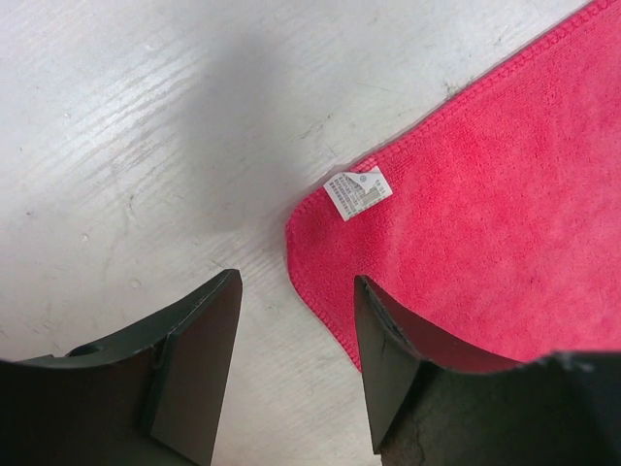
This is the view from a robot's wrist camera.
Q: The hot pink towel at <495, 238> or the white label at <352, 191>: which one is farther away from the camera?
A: The hot pink towel
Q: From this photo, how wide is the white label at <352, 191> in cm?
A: Around 2.4 cm
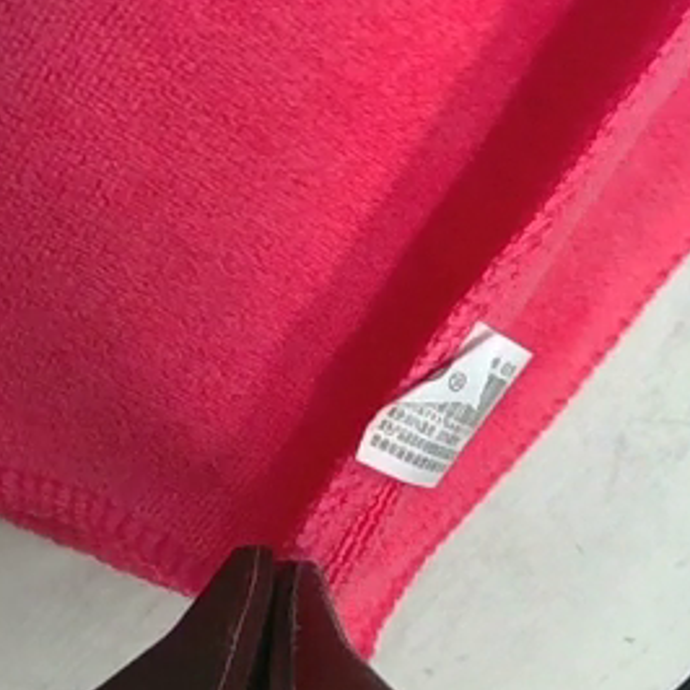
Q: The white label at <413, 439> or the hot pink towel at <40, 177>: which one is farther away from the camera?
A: The white label
